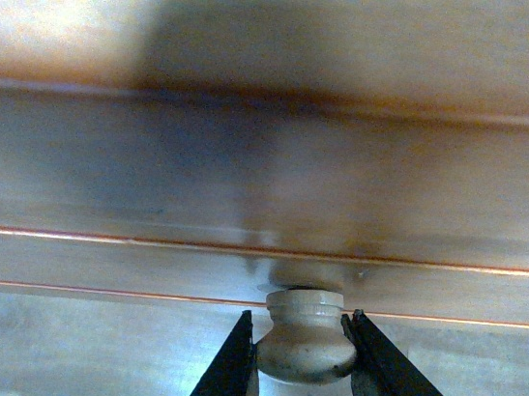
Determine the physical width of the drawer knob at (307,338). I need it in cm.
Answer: 2 cm.
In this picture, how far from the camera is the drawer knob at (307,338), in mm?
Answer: 82 mm.
